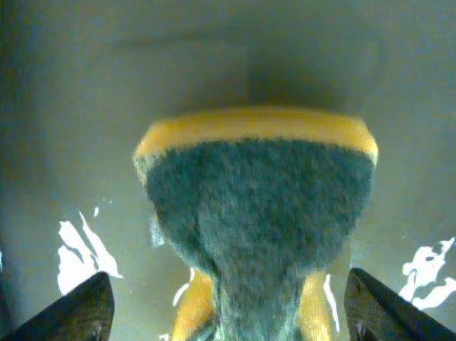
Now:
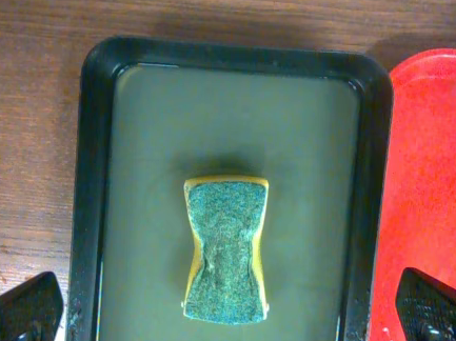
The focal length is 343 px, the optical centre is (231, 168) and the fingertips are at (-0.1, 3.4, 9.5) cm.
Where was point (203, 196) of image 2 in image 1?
[186, 180]
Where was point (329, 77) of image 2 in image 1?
out of view
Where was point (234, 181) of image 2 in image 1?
[277, 138]
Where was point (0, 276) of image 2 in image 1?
out of view
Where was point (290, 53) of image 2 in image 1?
out of view
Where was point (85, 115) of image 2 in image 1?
out of view
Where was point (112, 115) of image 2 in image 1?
out of view
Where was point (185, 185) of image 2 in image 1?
[138, 154]
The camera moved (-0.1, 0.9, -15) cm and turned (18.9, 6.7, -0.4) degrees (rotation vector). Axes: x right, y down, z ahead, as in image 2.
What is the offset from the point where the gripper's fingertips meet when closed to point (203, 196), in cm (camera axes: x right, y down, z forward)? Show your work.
Match in image 1: (186, 180)
Lens distortion: small
Without the rotation = (186, 180) rotated by (-18.9, -6.7, 0.4) degrees = (139, 300)
Parallax in y = 300 - 196 = 104 px
Pixels from centre = 300 - 168 = 132 px
Depth = (focal length · move down - pixels from centre · move ahead) / parallax = (343 · 0.9 - 132 · (-15)) / 104 = (308.7 - (-1980)) / 104 = 2288.7 / 104 = 22.0 cm
Right of the camera = (x - centre x) · depth / focal length = (203 - 231) · 22.0 / 343 = -1.8 cm
Down from the camera = (y - centre y) · depth / focal length = (196 - 168) · 22.0 / 343 = 1.8 cm
Offset = (right, down, depth) - fingertips = (-1.8, 1.8, 22.0) - (-0.1, 3.4, 9.5) = (-1.7, -1.6, 12.5) cm
Between the fingers? no
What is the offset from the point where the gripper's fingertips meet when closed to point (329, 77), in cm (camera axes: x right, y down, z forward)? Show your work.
Match in image 1: out of view, so can't triangulate
Depth by eye ≈ 23.7 cm
Right of the camera = (x - centre x) · depth / focal length = (329 - 231) · 23.7 / 343 = 6.8 cm
Down from the camera = (y - centre y) · depth / focal length = (77 - 168) · 23.7 / 343 = -6.3 cm
Offset = (right, down, depth) - fingertips = (6.8, -6.3, 23.7) - (-0.1, 3.4, 9.5) = (6.9, -9.7, 14.2) cm
Between the fingers? no
